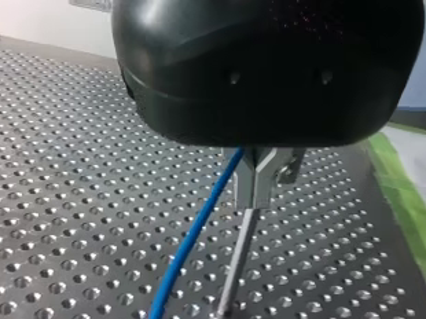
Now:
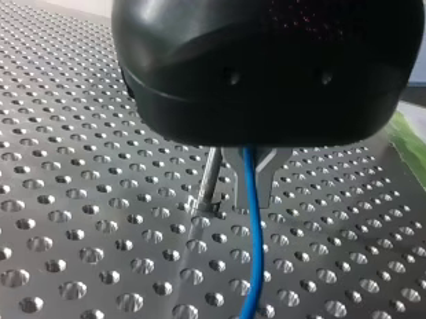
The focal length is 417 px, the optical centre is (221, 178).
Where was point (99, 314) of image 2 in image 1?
out of view
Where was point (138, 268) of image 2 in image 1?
out of view
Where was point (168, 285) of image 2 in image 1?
out of view
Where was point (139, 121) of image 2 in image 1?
[158, 215]
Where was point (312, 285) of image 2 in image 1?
out of view
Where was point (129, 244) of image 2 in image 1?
out of view
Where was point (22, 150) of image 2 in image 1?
[64, 277]
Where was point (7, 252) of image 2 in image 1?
out of view
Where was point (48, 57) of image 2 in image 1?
[67, 136]
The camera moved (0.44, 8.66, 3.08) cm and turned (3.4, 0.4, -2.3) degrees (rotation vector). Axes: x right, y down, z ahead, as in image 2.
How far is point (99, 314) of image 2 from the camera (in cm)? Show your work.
In image 1: out of view, so can't triangulate
Depth by eye ≈ 13.9 cm
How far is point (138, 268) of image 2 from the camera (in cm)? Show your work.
In image 1: out of view, so can't triangulate
Depth by eye ≈ 16.2 cm
